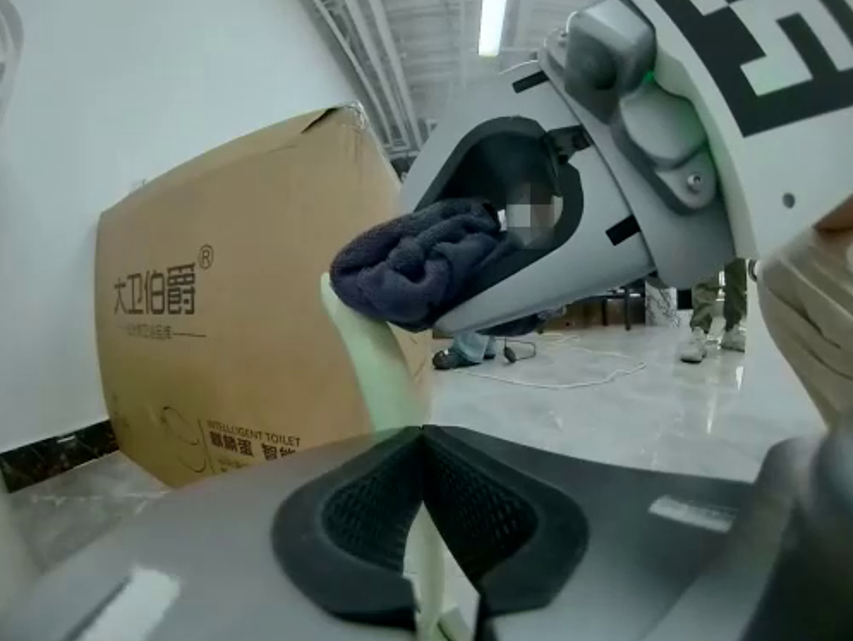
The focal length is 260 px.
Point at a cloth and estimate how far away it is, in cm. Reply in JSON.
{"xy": [402, 272], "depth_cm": 11.3}
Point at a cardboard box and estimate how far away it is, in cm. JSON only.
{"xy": [223, 360], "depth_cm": 29.9}
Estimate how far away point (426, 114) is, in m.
2.946
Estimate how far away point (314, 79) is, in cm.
144.6
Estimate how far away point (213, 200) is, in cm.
29.7
